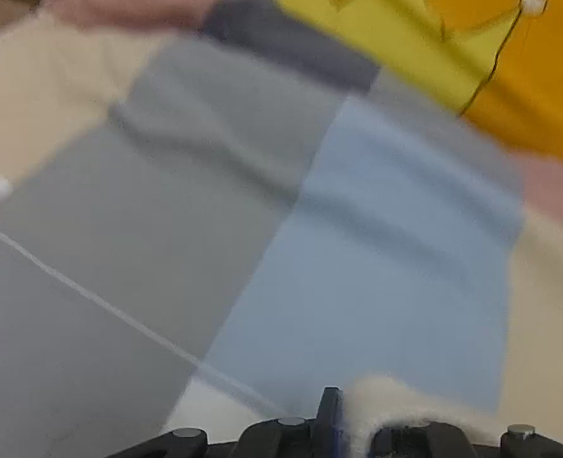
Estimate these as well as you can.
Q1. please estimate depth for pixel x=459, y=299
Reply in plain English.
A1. 27.0 cm from the camera.

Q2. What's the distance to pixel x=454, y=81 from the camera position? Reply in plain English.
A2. It's roughly 44.2 cm from the lens.

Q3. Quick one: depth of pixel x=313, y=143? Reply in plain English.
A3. It's roughly 30.8 cm from the lens.

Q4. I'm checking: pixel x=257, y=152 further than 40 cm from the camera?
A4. No.

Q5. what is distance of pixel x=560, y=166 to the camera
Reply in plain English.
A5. Its depth is about 41.0 cm.

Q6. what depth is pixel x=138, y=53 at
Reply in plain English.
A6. Roughly 33.8 cm.

